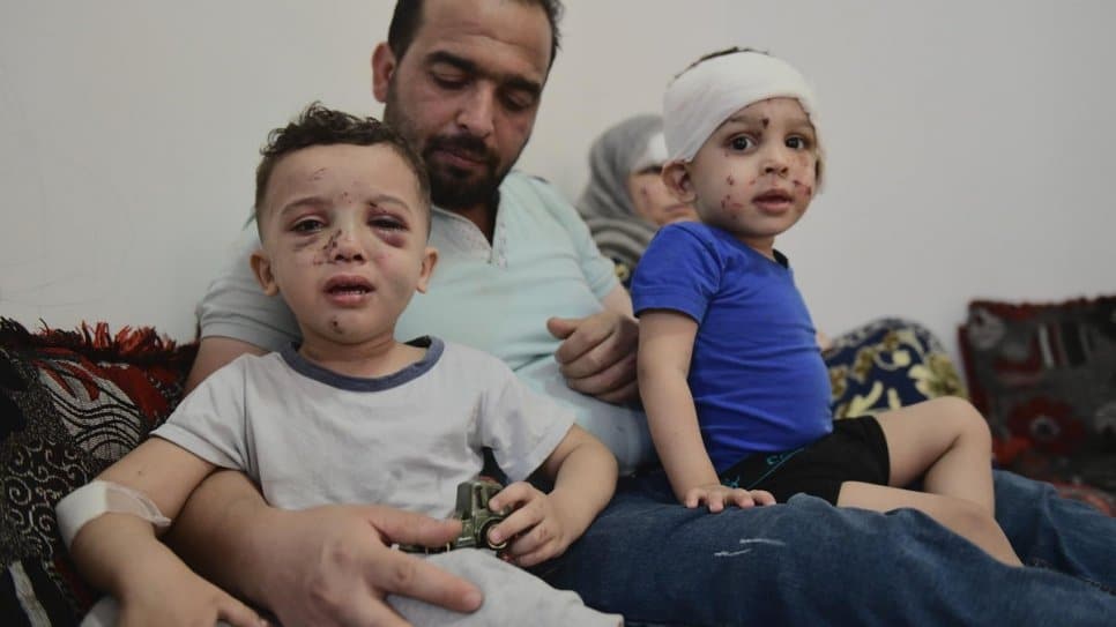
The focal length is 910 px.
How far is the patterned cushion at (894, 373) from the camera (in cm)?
216.8
